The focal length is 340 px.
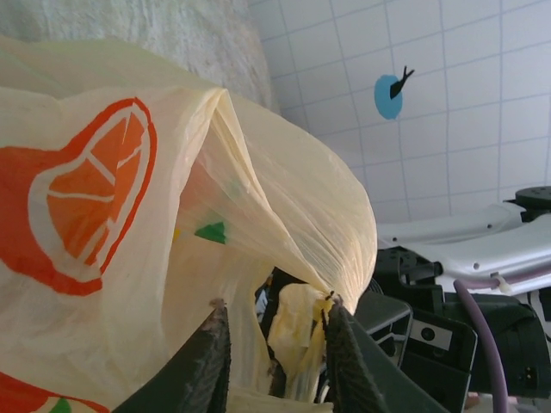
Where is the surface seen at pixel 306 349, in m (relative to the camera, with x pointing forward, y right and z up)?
(0.097, 0.009, -0.041)

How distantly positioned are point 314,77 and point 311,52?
4.6 cm

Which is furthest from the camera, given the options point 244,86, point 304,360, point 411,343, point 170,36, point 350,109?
point 350,109

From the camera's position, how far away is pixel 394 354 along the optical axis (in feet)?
0.451

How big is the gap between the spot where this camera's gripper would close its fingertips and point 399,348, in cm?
7.0

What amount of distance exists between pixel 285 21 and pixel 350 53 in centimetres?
13.5

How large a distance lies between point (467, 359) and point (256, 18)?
0.655 meters

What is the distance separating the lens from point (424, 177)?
0.695 meters

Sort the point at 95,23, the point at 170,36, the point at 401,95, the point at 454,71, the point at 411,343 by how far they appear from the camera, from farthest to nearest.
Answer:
the point at 401,95, the point at 454,71, the point at 170,36, the point at 95,23, the point at 411,343

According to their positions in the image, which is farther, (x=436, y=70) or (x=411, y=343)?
(x=436, y=70)

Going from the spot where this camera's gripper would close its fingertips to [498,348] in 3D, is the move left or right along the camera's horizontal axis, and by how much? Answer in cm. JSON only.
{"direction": "right", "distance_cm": 13.1}

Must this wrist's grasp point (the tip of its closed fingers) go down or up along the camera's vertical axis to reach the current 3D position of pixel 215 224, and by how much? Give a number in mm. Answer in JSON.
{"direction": "up", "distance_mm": 28}

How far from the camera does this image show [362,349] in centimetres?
6.8

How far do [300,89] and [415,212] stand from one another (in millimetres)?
363

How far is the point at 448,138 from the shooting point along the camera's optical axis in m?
0.640

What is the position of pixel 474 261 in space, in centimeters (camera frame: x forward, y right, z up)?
(29.7, 17.7, -4.7)

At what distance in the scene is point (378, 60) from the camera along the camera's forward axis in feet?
1.992

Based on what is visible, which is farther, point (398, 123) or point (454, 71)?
point (398, 123)

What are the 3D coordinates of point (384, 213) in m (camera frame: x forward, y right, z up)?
(0.769, 0.251, -0.013)

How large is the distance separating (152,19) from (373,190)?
55.4 cm

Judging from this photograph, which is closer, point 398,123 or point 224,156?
point 224,156

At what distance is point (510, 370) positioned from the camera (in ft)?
0.639

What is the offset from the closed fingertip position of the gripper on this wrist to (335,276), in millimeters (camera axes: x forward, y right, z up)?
(11, 18, 11)

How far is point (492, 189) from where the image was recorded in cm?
66.4

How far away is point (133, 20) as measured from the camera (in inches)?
12.46

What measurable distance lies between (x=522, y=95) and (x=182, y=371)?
70.3 cm

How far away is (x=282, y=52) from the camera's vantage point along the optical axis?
0.649 m
